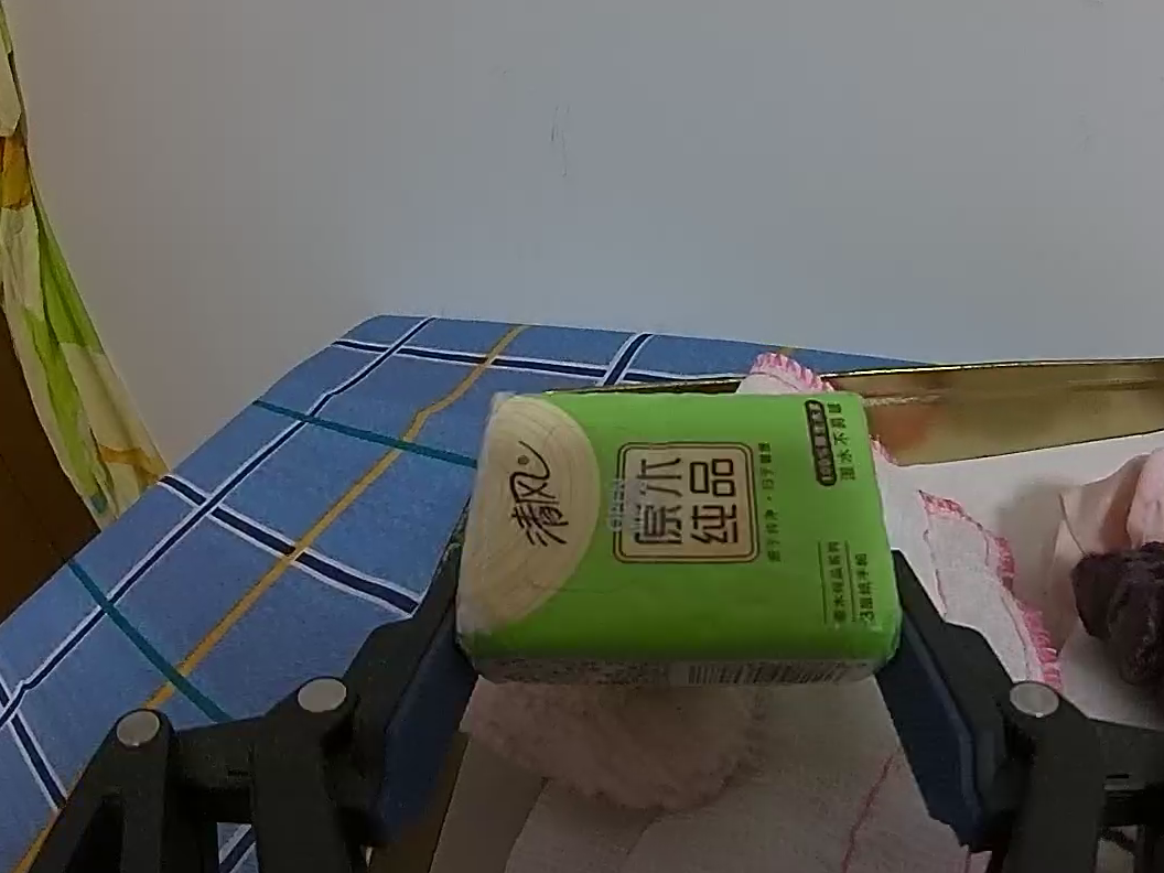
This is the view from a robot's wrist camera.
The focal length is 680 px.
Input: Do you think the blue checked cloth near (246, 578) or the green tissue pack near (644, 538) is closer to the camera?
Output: The green tissue pack.
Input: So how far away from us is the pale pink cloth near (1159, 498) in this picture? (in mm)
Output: About 144 millimeters.
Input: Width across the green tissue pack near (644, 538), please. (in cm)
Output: About 6.2 centimeters.
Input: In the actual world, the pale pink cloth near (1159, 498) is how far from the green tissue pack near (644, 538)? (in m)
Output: About 0.144 meters.
